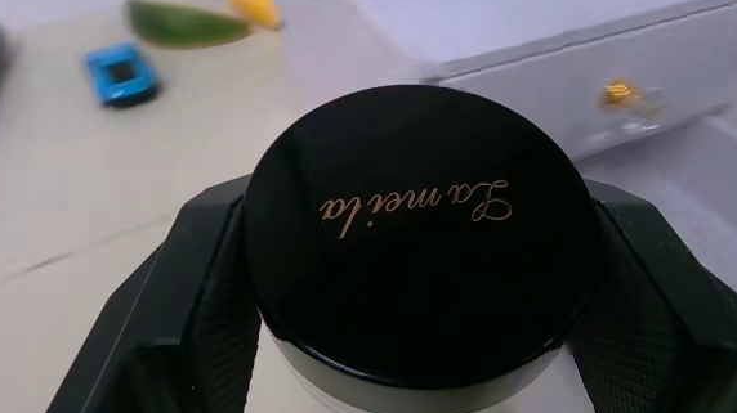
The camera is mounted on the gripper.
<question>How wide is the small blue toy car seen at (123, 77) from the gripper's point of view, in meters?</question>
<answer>0.043 m</answer>
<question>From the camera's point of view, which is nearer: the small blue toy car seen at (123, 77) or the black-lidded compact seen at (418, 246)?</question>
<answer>the black-lidded compact</answer>
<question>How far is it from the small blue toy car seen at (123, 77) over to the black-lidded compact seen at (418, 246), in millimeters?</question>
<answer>374 mm</answer>
